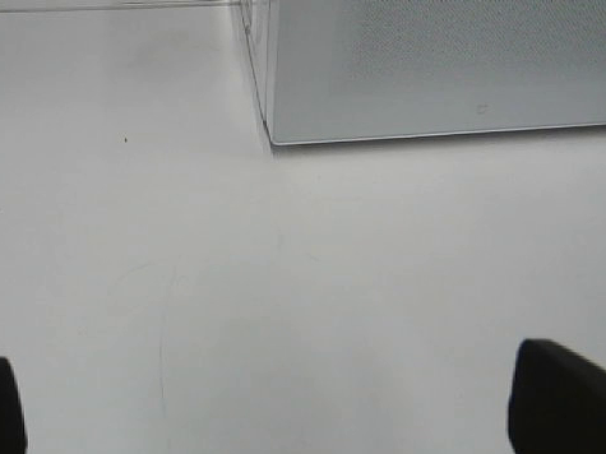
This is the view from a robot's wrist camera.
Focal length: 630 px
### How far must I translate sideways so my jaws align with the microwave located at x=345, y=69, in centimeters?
Right by 6.4 cm.

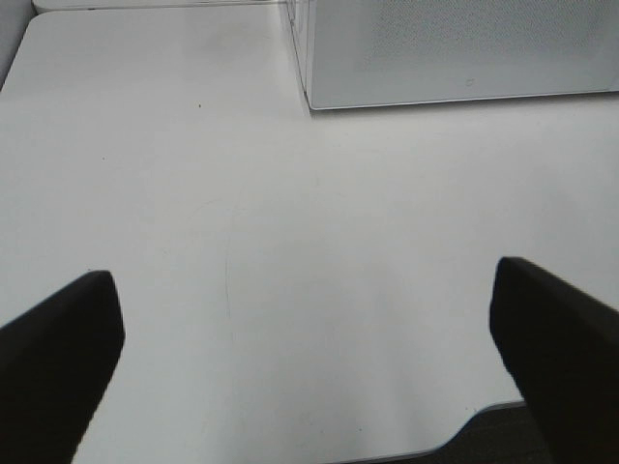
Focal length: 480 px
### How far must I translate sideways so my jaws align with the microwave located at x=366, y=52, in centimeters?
Right by 6.4 cm.

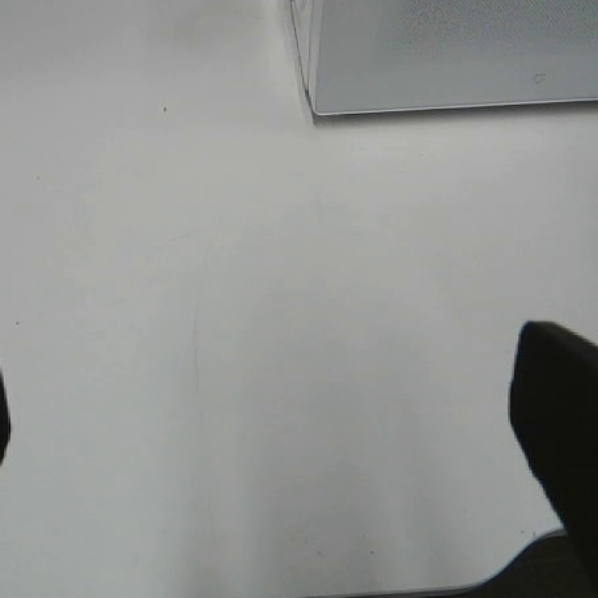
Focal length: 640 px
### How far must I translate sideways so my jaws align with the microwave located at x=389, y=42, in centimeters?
Right by 10.0 cm.

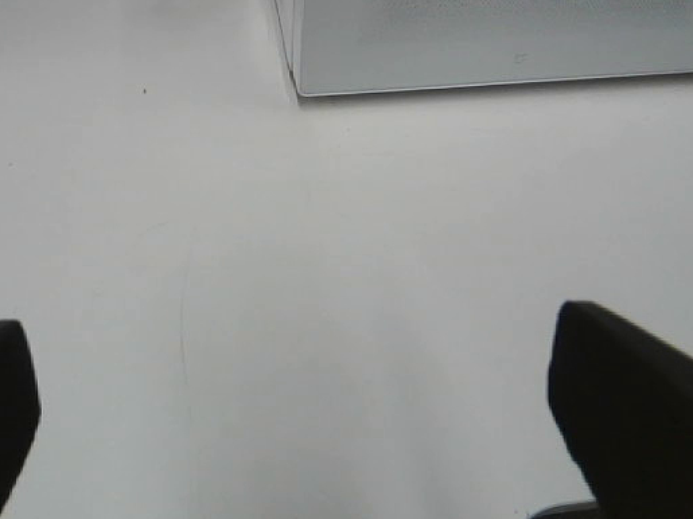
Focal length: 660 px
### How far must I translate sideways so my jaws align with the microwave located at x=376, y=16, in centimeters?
Right by 6.4 cm.

